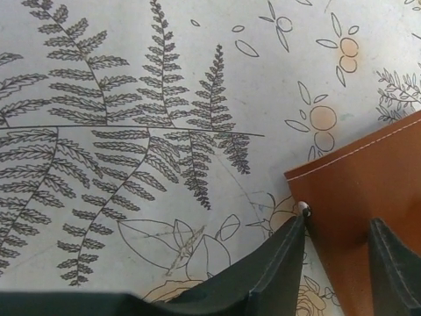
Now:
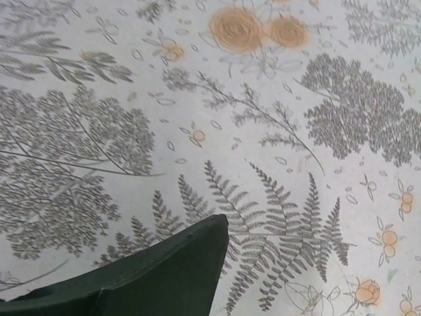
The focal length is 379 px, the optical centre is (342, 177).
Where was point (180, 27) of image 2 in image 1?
out of view
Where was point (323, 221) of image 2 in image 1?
[190, 93]
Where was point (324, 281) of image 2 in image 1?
[207, 208]
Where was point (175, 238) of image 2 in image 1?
on the gripper
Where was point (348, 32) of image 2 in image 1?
out of view
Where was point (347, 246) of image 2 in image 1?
[246, 138]
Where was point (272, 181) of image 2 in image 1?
[54, 6]
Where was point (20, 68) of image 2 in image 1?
out of view
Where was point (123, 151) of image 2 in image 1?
out of view
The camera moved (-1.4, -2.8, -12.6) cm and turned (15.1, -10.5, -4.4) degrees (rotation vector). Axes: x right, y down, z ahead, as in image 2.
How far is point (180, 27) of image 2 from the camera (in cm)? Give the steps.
In image 1: out of view, so can't triangulate
Depth by eye: about 27.4 cm
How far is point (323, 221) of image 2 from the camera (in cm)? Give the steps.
In image 1: (190, 93)
Lens distortion: small
Corrected for the turn = (190, 93) rotated by (-15.1, 10.5, 4.4) degrees = (271, 188)
Shift in x = 271 - 323 = -52 px
Pixels from centre = 271 - 342 = -71 px
Depth = (focal length * move right - pixels from centre * move ahead) / shift = (379 * (-1.4) - (-71) * (-12.6)) / (-52) = (-530.6 - 894.6) / (-52) = -1425.2 / (-52) = 27.4 cm
